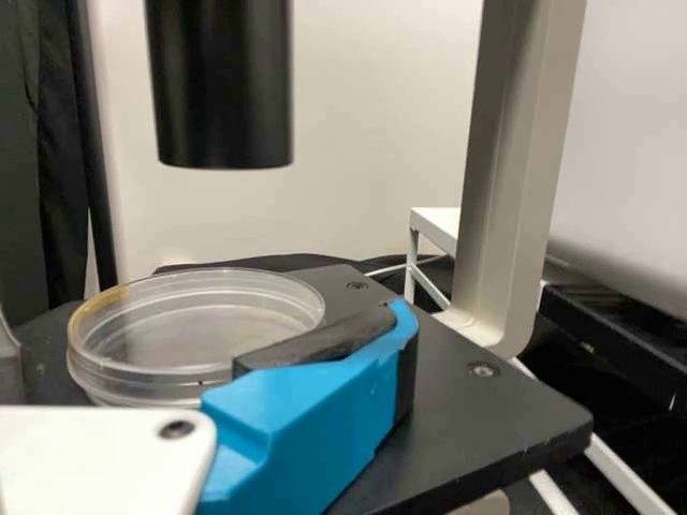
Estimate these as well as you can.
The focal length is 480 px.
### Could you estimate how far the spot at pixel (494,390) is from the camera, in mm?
Around 186 millimetres.

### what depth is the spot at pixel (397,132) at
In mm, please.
It's roughly 1009 millimetres from the lens.

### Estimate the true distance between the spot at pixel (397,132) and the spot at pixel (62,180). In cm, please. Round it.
The distance is about 66 centimetres.

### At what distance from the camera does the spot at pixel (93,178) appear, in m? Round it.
Roughly 0.93 metres.

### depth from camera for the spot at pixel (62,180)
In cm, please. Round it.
About 92 centimetres.

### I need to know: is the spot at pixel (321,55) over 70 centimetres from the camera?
Yes.

